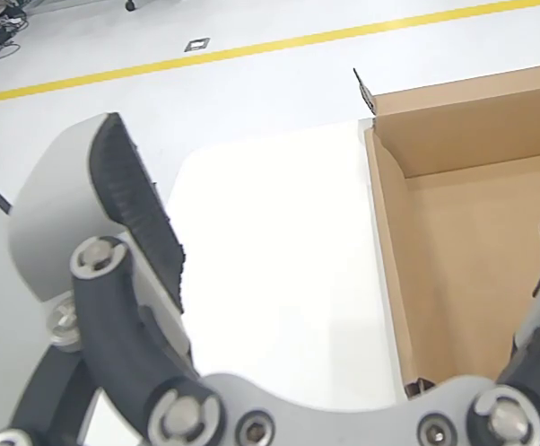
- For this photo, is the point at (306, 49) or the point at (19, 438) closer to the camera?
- The point at (19, 438) sits closer.
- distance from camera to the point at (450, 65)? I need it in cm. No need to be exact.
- Depth: 158 cm.
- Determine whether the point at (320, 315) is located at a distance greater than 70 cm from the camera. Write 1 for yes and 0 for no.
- 0
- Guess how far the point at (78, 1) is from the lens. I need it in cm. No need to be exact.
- Approximately 315 cm.
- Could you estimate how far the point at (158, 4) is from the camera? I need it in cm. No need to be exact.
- 274 cm from the camera.
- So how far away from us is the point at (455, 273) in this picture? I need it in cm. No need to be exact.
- Its depth is about 31 cm.
